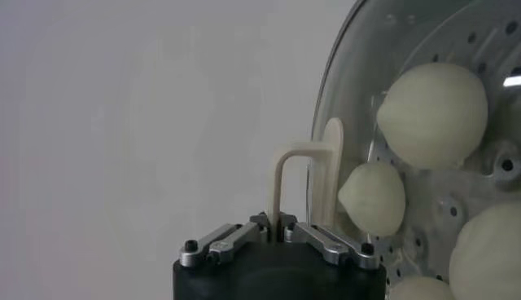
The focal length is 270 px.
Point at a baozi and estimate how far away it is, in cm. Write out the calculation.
Location: (433, 115)
Endpoints: (408, 163), (461, 67)
Size in pixels = √((461 - 408)² + (163 - 67)²) = 110 px
Real size ≈ 7.0 cm
Distance = focal length × real size / size in pixels = 270 × 7.0 / 110 = 17.2 cm
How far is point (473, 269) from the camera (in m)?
0.118
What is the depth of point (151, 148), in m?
0.454
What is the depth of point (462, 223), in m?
0.182
